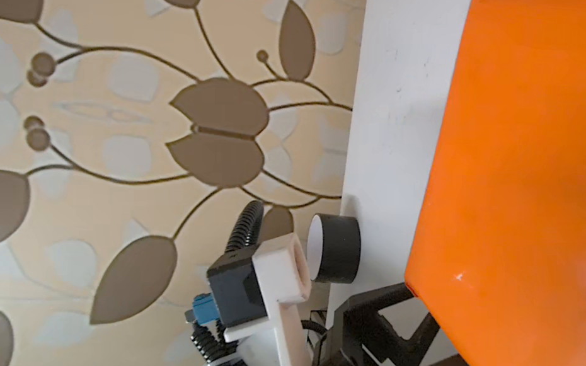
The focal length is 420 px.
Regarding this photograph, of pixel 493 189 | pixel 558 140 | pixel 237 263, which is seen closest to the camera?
pixel 558 140

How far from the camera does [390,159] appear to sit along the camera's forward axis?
44.6cm

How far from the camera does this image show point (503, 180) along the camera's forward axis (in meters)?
0.146

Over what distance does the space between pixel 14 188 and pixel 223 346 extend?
52.1cm

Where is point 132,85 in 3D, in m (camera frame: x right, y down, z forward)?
(-0.217, -0.125, 0.651)

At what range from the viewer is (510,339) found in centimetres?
13.3

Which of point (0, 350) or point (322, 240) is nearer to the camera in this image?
point (322, 240)

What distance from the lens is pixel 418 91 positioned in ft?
1.287

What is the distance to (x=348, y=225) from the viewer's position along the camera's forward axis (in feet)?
1.760

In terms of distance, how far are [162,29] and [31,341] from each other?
0.448 metres

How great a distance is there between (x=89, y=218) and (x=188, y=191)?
13.4cm

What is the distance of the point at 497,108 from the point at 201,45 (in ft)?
1.886

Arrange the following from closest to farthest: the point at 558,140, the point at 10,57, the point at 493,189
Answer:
the point at 558,140
the point at 493,189
the point at 10,57

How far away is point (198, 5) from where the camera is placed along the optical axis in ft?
2.177

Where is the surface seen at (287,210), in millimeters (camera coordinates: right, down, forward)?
(-2, 43, 705)

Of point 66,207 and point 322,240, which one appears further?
point 66,207

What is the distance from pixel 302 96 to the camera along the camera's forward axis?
69.6 cm

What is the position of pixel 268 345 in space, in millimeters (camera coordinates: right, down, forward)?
(-11, 80, 222)

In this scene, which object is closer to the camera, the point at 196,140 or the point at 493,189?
the point at 493,189

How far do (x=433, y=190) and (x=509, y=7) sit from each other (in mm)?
79

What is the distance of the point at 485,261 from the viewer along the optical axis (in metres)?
0.151

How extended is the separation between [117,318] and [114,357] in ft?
0.190

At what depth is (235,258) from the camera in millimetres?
219
